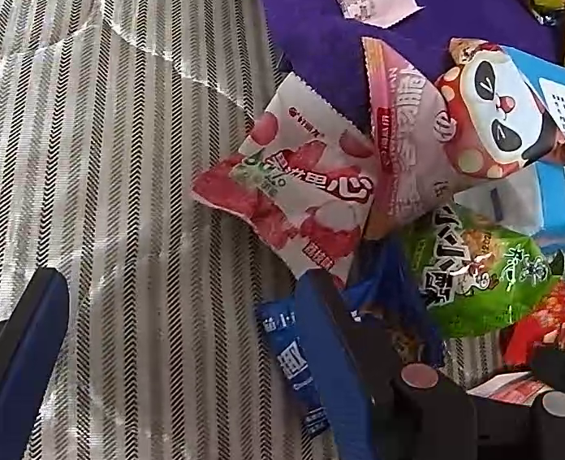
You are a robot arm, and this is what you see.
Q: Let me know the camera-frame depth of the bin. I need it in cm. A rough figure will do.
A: The camera can't see the bin from here.
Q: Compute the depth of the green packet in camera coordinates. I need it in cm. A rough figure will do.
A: About 18cm.
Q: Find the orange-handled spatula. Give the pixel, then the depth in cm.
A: I'd need a view that shows the orange-handled spatula, and this one doesn't.
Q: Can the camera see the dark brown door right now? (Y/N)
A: N.
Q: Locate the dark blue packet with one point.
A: (291,367)
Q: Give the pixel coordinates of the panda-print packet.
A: (490,116)
